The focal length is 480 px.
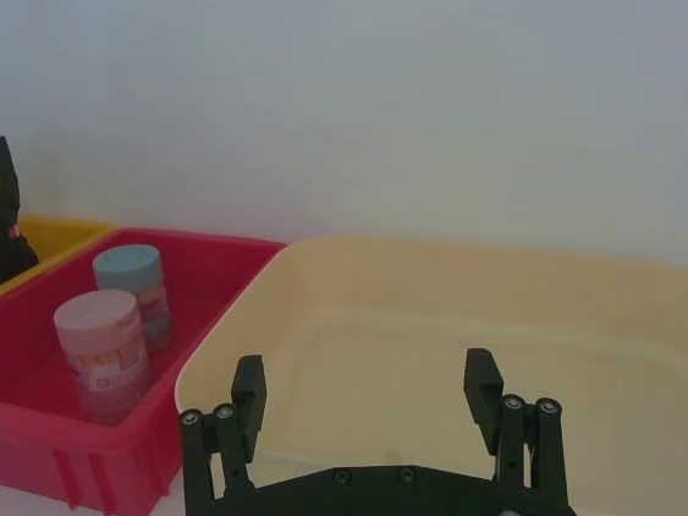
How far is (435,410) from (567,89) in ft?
0.82

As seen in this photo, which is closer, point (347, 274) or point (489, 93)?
point (489, 93)

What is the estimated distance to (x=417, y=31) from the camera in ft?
1.17

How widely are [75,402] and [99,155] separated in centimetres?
24.8

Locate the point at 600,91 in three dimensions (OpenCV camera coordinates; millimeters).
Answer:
(182, -118, 339)

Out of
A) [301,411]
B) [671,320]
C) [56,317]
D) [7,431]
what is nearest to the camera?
[7,431]

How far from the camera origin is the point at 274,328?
1.232 ft

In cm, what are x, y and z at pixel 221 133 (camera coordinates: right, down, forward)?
(-11.0, -11.2, 43.4)

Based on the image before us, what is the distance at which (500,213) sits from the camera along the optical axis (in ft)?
1.31

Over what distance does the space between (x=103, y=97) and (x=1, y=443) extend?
317 millimetres

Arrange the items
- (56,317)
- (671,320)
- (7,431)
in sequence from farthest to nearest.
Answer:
(671,320), (56,317), (7,431)

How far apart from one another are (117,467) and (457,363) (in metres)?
0.25

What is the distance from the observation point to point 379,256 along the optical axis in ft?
1.38

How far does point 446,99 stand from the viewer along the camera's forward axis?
37.2 cm

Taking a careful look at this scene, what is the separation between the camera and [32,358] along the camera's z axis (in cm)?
35.8

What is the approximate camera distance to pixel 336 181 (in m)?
0.43

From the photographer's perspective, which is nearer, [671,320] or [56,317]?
[56,317]

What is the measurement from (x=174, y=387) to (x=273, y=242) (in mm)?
197

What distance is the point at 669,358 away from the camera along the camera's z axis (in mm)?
382

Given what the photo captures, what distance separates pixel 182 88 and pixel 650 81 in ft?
1.21

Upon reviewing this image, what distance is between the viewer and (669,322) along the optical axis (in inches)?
15.27

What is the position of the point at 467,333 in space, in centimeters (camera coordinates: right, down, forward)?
(10.7, 6.5, 41.5)

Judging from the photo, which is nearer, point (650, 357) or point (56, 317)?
point (56, 317)
